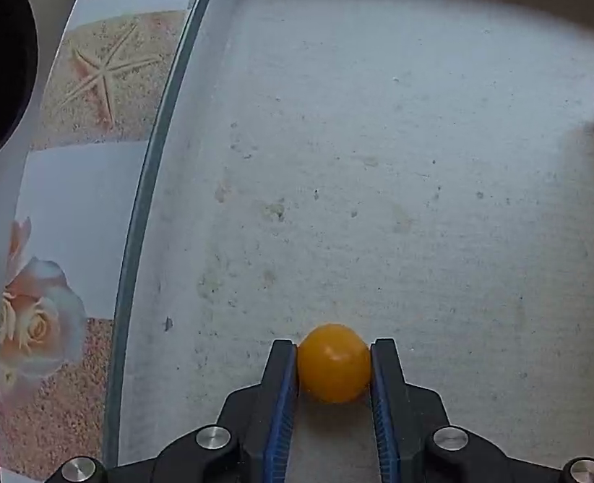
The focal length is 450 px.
farther of the spot at (127,157) and the yellow fruit at pixel (334,371): the spot at (127,157)
the spot at (328,171) depth (from camera): 14.2 cm
the spot at (480,275) distance from lens: 13.1 cm
farther object (the spot at (71,157) | the spot at (502,238)): the spot at (71,157)
lens-to-spot at (256,192) distance: 14.2 cm
